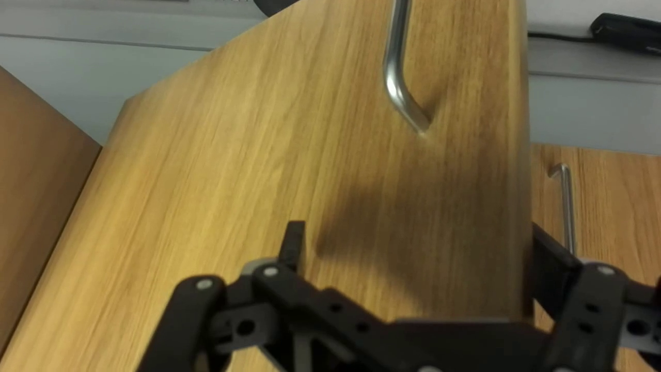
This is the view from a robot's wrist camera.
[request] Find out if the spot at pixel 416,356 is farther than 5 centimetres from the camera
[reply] yes
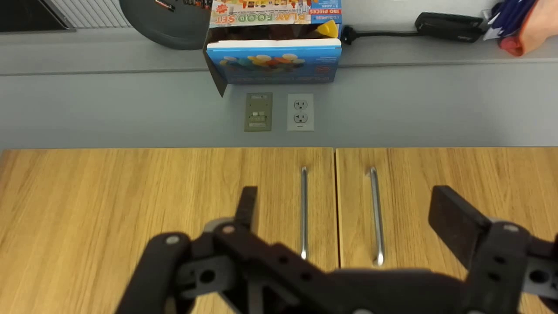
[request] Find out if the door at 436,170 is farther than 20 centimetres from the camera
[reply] yes
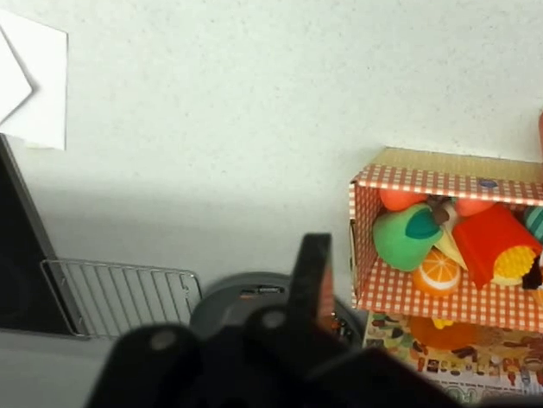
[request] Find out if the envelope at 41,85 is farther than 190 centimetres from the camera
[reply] no
